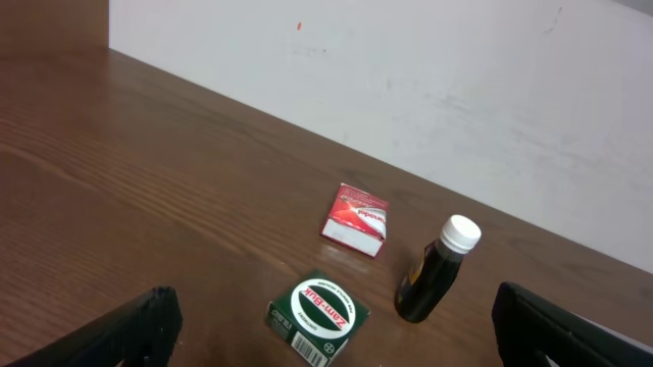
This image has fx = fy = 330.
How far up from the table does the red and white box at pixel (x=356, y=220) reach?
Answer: 37 millimeters
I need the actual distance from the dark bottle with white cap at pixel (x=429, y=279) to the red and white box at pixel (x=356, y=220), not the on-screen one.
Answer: 106 millimeters
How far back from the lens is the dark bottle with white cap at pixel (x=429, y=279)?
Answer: 297 millimeters
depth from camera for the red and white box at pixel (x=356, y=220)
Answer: 372 millimeters
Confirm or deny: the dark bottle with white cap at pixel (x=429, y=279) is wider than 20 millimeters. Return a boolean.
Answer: True
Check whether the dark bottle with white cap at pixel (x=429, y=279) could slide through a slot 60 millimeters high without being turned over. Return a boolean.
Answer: False
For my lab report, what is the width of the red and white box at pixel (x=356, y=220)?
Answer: 66 millimeters
